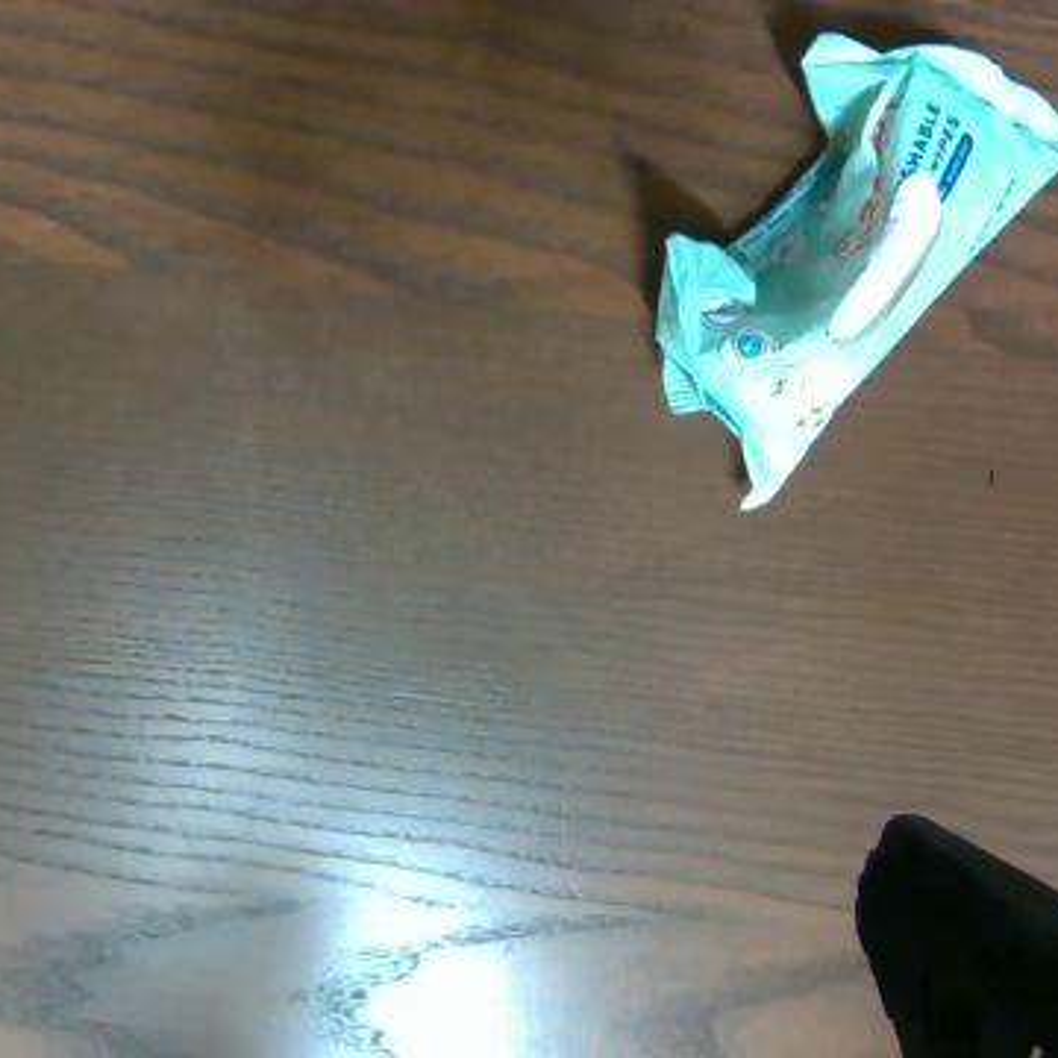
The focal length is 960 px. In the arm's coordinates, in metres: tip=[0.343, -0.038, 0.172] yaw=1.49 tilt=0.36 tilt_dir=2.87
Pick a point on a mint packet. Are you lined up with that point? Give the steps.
Mint packet: pixel (789, 310)
Going straight down, the gripper lands at: (353, 582)
Error right in the picture: about 0.108 m
Error up in the picture: about 0.076 m
Picture right, in the arm's axes = (cos(yaw), sin(yaw)) = (cos(1.49), sin(1.49)) = (0.081, 0.997)
Picture up, in the arm's axes = (-sin(yaw), cos(yaw)) = (-0.997, 0.081)
Move = error right * picture right + error up * picture up = 0.108 * (0.081, 0.997) + 0.076 * (-0.997, 0.081) = (-0.067, 0.114) m
Target = tip + move = (0.343, -0.038) + (-0.067, 0.114) = (0.276, 0.076) m
Length of the move = sqrt((-0.067)^2 + 0.114^2) = 0.132 m
Lined up (within 0.02 m)? 0.132 >= 0.02, so no
